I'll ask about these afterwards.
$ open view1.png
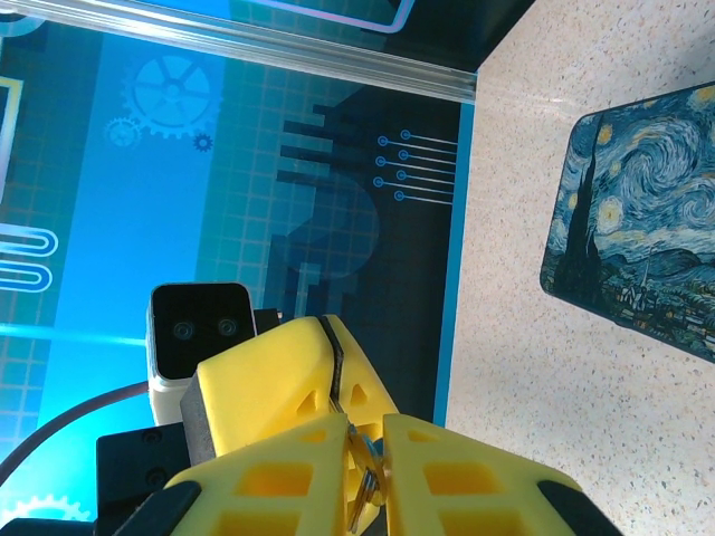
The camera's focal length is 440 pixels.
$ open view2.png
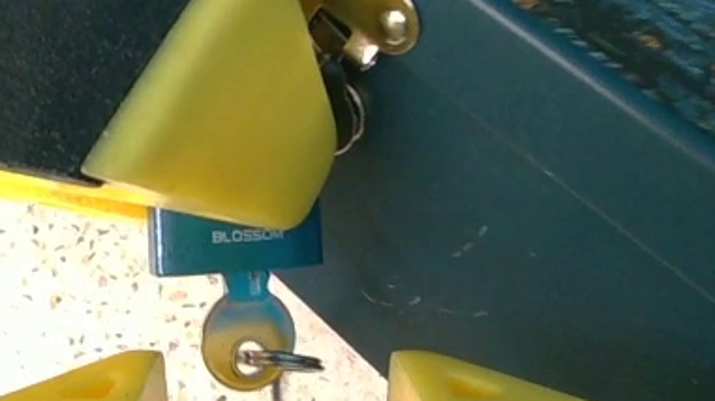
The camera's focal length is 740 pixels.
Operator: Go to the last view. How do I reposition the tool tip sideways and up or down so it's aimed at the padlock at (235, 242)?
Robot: 6 millimeters left and 11 millimeters up
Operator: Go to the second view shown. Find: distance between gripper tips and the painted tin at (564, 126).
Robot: approx. 49 millimeters
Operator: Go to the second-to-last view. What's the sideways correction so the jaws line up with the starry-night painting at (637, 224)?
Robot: 155 millimeters right
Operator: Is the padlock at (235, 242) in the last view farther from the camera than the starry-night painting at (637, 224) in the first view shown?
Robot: no
